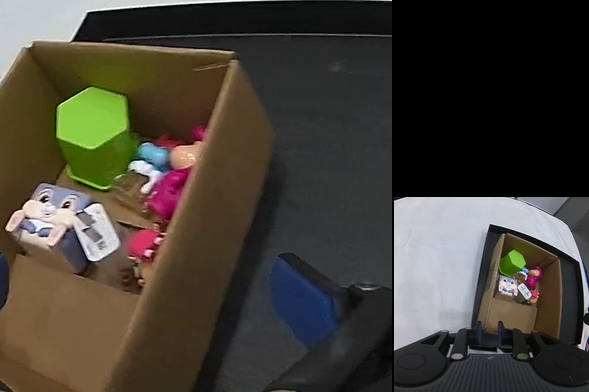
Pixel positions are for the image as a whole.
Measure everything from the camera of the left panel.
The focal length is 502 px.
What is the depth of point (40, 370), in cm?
28.5
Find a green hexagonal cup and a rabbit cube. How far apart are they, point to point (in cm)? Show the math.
Green hexagonal cup: at (94, 133), depth ≈ 30.9 cm
Rabbit cube: at (51, 216), depth ≈ 30.1 cm
Offset across the image ≈ 5.7 cm
Depth offset = 30.9 − 30.1 = 0.8 cm
Distance = √(offset across the image² + depth offset²) = √(5.7² + 0.8²) = 5.8 cm
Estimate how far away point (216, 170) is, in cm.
23.9
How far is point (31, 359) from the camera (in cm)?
29.1
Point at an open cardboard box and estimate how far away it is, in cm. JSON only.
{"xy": [191, 260], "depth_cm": 22.5}
